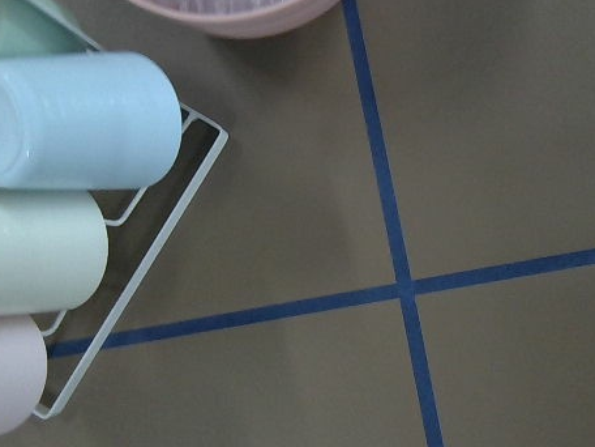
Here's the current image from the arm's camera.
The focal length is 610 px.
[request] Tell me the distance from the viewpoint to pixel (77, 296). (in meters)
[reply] 0.316m
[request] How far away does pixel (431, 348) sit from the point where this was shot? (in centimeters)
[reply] 37.1cm
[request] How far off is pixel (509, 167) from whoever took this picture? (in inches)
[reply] 14.7in
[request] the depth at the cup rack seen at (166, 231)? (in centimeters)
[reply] 40.2cm
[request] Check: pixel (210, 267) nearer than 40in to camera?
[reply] yes
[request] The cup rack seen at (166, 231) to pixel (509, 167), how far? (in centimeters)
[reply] 22.3cm
